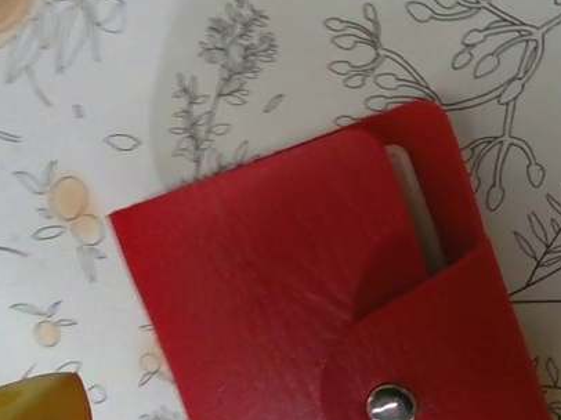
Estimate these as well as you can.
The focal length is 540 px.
**Question:** fingertips to the red card holder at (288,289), forward component along the gripper's axis only?
**Answer:** 0.9 inches

**Question:** How far would my fingertips travel in a straight line to get to the round metal snap stud?
**Answer:** 0.6 inches

**Question:** Find the left/right offset of the red card holder relative to the tips of the gripper.
**Answer:** 0.4 inches to the left

